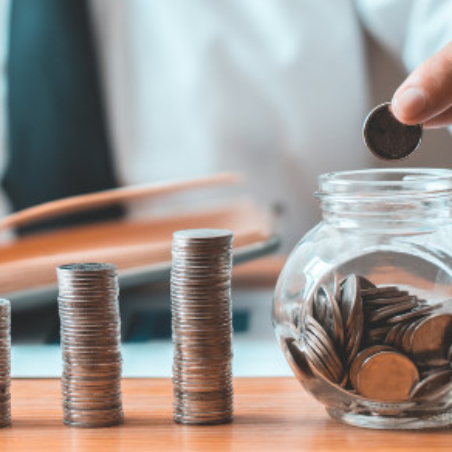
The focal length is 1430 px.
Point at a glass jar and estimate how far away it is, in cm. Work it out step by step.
Pixel: (397, 302)
Edge pixels: (384, 169), (406, 426)
Span in the image = √((406 - 384)² + (426 - 169)²) = 258 px
Physical span ≈ 8.9 cm
Distance from the camera = focal length × physical span / span in the image = 1430 × 8.9 / 258 = 49.3 cm
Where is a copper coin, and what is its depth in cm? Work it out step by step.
Pixel: (386, 376)
Edge pixels: (353, 384), (417, 370)
Span in the image = √((417 - 353)² + (384 - 370)²) = 66 px
Physical span ≈ 2.2 cm
Distance from the camera = focal length × physical span / span in the image = 1430 × 2.2 / 66 = 47.7 cm
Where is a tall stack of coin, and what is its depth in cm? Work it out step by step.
Pixel: (202, 327)
Edge pixels: (200, 229), (203, 423)
Span in the image = √((203 - 200)² + (423 - 229)²) = 194 px
Physical span ≈ 6.8 cm
Distance from the camera = focal length × physical span / span in the image = 1430 × 6.8 / 194 = 50.1 cm
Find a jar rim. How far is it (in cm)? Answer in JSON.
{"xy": [392, 183], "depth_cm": 50.6}
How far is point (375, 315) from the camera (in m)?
0.476
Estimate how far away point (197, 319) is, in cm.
50.0
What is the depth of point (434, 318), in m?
0.473
